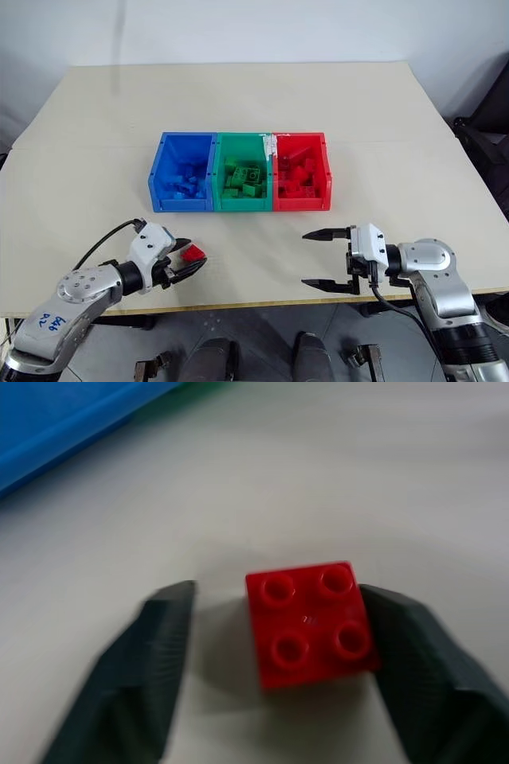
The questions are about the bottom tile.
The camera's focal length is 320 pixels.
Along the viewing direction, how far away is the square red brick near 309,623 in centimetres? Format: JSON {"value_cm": 8.7}
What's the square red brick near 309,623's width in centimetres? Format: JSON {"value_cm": 3.2}
